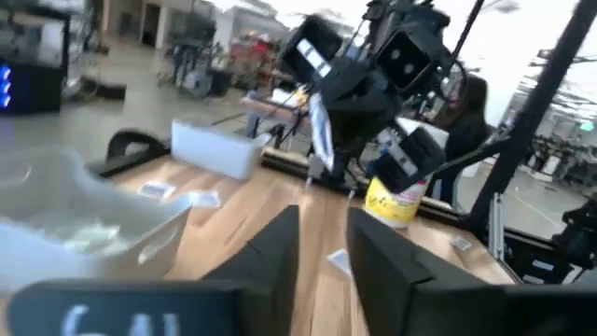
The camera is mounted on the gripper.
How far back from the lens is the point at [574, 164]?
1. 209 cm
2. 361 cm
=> 2.
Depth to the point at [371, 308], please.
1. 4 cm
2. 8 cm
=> 2.
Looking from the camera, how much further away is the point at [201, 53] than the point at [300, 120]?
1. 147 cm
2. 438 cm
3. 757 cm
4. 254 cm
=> 4.
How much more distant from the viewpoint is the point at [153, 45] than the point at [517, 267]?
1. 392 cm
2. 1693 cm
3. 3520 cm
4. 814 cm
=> 1.
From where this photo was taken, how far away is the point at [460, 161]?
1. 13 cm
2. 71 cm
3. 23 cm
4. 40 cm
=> 2.
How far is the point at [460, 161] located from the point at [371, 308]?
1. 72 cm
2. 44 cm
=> 1.
